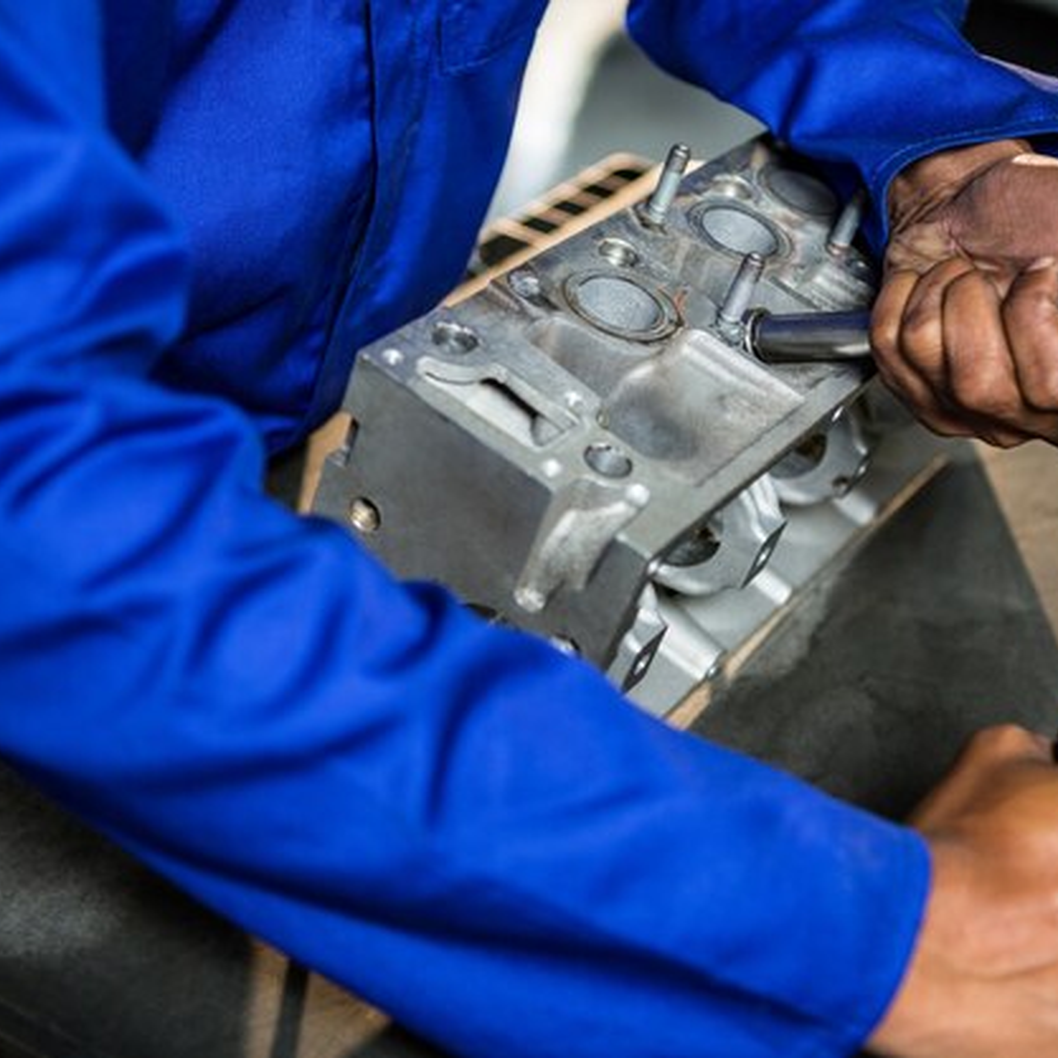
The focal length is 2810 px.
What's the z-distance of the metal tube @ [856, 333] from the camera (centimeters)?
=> 109.8 cm
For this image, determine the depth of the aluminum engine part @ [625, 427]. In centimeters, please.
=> 106.2 cm
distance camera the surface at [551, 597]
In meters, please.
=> 1.009 m
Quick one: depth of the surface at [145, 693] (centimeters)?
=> 85.6 cm
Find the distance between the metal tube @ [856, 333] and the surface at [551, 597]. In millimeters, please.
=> 178 mm
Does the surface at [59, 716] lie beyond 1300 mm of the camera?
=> no
